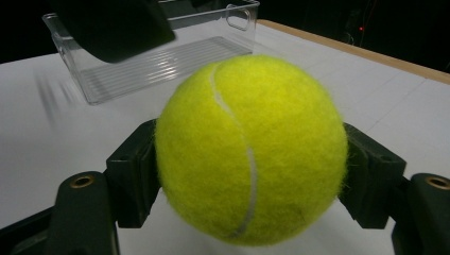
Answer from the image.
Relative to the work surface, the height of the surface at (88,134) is 0 inches.
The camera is 6 inches above the work surface.
